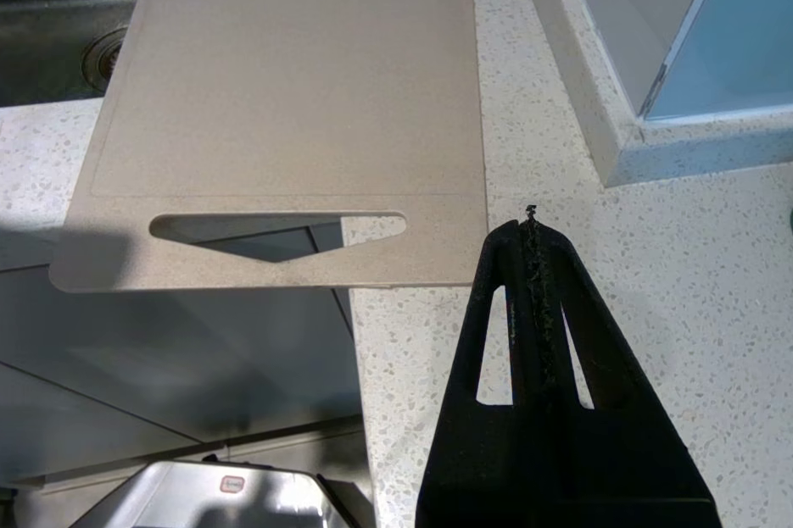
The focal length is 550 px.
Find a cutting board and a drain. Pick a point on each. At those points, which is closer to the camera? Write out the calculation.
Cutting board: at (293, 101), depth ≈ 37.4 cm
Drain: at (101, 52), depth ≈ 64.1 cm
Compare the depths: 37.4 < 64.1
Closer: cutting board
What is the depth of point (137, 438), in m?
0.789
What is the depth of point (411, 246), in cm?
32.8
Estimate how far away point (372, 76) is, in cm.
39.2
